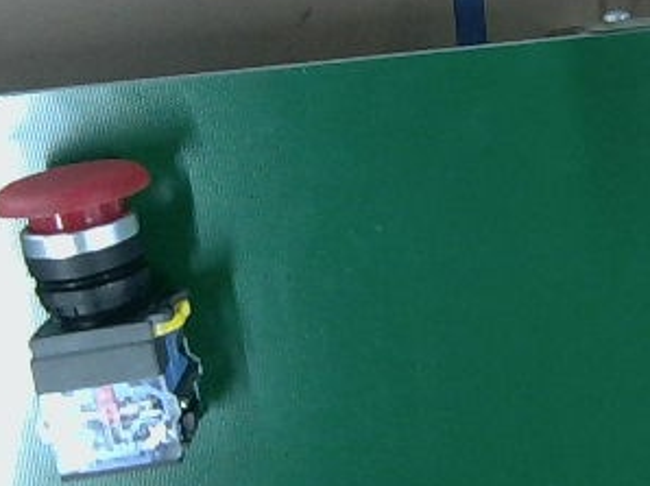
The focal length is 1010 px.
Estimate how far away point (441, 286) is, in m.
0.285
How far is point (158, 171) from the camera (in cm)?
27.8
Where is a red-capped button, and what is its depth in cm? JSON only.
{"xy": [64, 199], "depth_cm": 25.8}
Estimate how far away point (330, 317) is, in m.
0.285
